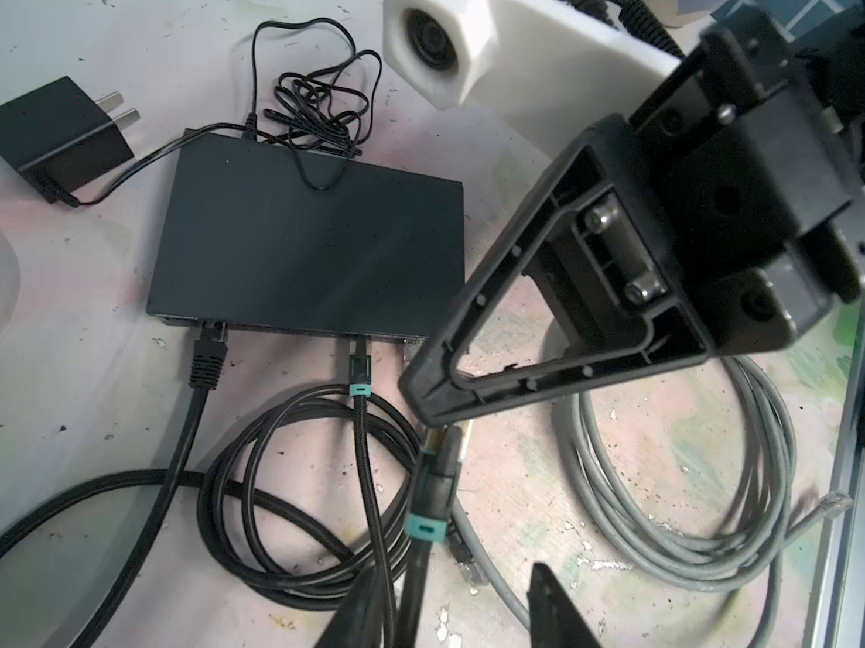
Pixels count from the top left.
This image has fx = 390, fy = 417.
**If a level laser beam moves downward across the image from its top, which of the switch near [306, 244] or the black power adapter near [50, 135] does it cross first?**
the black power adapter

**If this image loads line by line from the top down, which of the plug near [439, 476] or the switch near [306, 244] appears on screen first?**
the switch

**Which edge of the image, left or right, is the gripper closer to than the black power adapter near [50, 135] is?**
right

**Would a hand coming straight in from the left edge of the frame pass the switch near [306, 244]'s horizontal position before reaching the black power adapter near [50, 135]'s?**
no

**If the switch near [306, 244] and the plug near [439, 476] were lined up directly in front of the lens without changing how far each is from it, which would stay fully visible, the plug near [439, 476] or the switch near [306, 244]?**
the plug

**Suppose someone stood far beyond both objects, looking straight back toward the camera. Which would be nearer to them, the plug near [439, 476] or the switch near [306, 244]?**
the switch

